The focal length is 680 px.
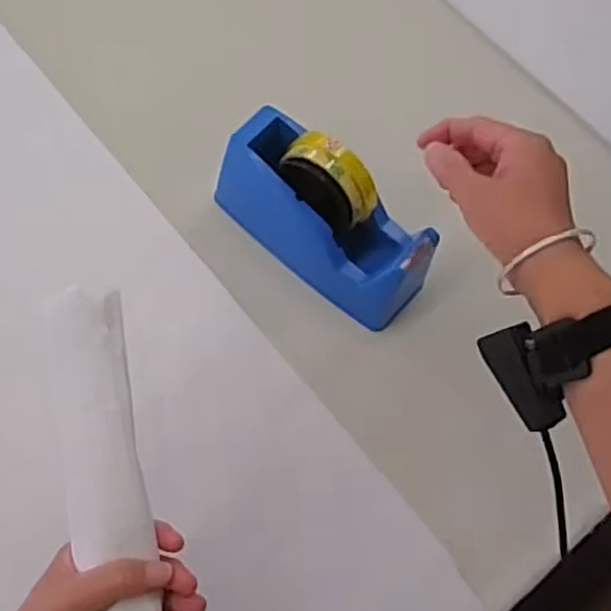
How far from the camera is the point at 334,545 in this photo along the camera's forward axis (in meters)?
0.561

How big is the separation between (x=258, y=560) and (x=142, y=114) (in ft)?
1.767

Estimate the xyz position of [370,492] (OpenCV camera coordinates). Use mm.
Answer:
(50, 158, 571)

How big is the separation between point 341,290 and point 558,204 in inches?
7.92

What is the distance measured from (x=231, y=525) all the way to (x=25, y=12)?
0.594 m

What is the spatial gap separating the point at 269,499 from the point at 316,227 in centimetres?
23.3

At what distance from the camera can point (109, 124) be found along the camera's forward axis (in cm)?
80.8

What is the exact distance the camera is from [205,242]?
0.850 meters

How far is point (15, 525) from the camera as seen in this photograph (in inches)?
27.55

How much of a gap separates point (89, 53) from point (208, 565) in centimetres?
58.0

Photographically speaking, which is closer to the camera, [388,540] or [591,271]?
[591,271]

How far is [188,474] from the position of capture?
1.870 feet

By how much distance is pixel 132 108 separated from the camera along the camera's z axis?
81.5 cm

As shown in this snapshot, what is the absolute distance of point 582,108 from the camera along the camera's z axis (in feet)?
2.717

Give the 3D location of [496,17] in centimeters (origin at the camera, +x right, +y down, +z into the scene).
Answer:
(21.7, -33.8, 89.2)

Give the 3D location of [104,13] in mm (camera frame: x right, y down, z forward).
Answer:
(-234, -330, 783)

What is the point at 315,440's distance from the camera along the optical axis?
0.582 meters

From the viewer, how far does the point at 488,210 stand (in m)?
0.466

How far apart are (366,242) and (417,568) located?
0.274 meters
